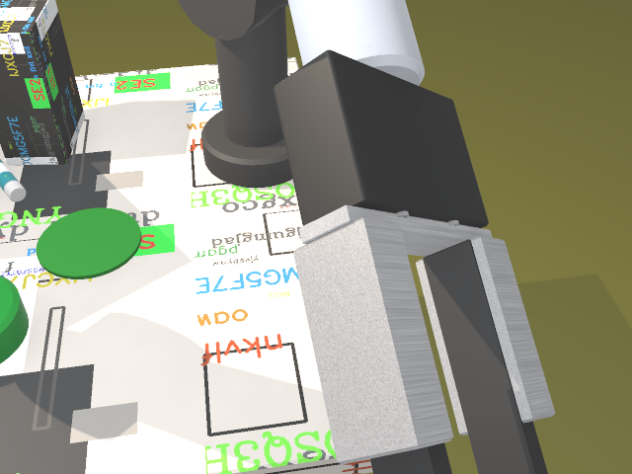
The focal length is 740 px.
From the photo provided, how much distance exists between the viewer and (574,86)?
2097 millimetres

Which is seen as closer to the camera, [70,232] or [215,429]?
[215,429]

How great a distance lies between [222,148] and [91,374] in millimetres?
267

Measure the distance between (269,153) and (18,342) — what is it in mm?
289

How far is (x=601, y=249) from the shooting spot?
1588mm

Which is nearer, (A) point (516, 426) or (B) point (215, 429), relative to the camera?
(A) point (516, 426)

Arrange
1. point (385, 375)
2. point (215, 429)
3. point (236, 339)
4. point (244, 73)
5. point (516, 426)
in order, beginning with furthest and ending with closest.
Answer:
point (244, 73), point (236, 339), point (215, 429), point (516, 426), point (385, 375)

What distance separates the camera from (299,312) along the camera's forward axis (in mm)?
616

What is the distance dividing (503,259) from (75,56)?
2196 millimetres

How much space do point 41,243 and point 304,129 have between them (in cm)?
48.7

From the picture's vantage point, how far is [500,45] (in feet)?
7.488

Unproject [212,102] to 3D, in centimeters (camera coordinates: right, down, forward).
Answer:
(-12.1, -15.8, 86.6)

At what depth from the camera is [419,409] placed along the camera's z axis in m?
0.220

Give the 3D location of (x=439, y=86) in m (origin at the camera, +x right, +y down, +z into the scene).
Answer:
(0.353, -0.429, 2.104)

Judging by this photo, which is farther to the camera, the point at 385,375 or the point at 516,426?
the point at 516,426

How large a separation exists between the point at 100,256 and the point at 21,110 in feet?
0.609

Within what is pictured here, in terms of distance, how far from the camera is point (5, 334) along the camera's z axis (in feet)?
1.859

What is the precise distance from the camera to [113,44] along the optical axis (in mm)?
2314

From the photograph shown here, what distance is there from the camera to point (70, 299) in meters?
0.630

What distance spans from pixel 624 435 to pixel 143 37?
182.1cm

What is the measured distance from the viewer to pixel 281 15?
665 mm

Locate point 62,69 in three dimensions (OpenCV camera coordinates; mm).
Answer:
(-264, -174, 769)

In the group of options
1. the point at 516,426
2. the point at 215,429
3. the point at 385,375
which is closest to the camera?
the point at 385,375
